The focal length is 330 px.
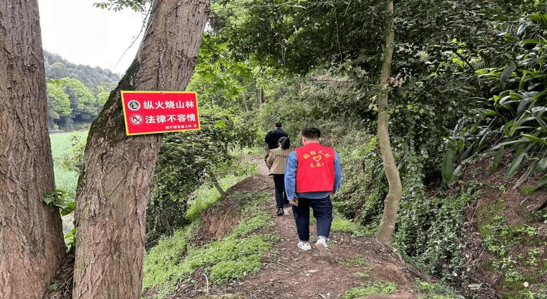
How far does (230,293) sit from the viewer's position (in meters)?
2.93

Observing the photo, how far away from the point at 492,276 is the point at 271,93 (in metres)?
10.4

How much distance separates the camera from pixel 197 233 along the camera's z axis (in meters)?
6.97

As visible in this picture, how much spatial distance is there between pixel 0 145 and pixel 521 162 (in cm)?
561

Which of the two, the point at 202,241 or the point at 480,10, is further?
the point at 202,241

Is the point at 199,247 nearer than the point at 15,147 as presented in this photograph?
No

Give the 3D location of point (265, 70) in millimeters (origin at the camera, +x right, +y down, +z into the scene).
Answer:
(-128, -1249, 5176)

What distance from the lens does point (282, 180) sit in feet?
18.0

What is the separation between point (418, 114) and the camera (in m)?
4.05

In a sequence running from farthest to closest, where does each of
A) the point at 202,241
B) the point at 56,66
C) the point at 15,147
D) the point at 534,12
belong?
the point at 202,241, the point at 534,12, the point at 56,66, the point at 15,147

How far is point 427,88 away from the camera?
150 inches

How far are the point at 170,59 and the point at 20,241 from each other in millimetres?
1429

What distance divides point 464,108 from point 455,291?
6.80ft

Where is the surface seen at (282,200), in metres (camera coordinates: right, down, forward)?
(0.17, 0.89, 5.73)

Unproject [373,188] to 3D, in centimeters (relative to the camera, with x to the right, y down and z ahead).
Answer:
(207, 80, 674)

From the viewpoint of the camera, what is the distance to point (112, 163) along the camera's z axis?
1996mm

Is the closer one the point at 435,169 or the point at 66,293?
the point at 66,293

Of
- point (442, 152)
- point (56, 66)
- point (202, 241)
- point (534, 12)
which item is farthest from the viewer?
point (202, 241)

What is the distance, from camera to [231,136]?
675cm

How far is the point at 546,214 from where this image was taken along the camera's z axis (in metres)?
3.78

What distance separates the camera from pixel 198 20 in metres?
2.32

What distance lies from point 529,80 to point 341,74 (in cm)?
283

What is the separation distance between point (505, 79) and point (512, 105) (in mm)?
438
